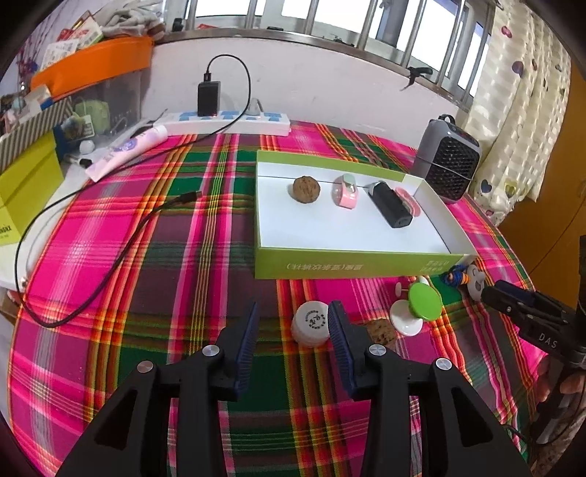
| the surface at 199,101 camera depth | 30.9cm |
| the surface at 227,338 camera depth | 8.4cm |
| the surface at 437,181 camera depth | 28.8cm |
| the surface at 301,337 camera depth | 12.9cm |
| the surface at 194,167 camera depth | 25.6cm |
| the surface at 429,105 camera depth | 48.3cm |
